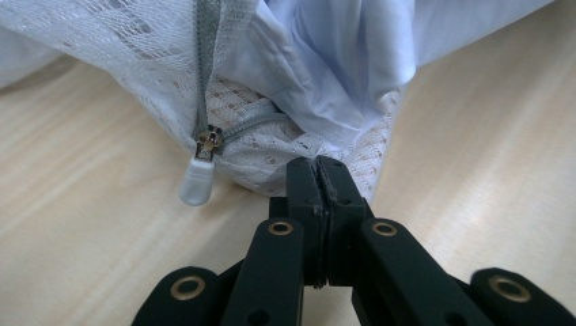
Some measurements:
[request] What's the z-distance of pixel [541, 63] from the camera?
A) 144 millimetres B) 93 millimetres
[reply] A)
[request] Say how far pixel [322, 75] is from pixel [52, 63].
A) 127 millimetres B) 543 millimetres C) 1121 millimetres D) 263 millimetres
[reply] A)
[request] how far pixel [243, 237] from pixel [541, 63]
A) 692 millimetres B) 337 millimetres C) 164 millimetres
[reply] C)
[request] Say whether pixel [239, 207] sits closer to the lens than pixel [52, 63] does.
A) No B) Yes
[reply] B)
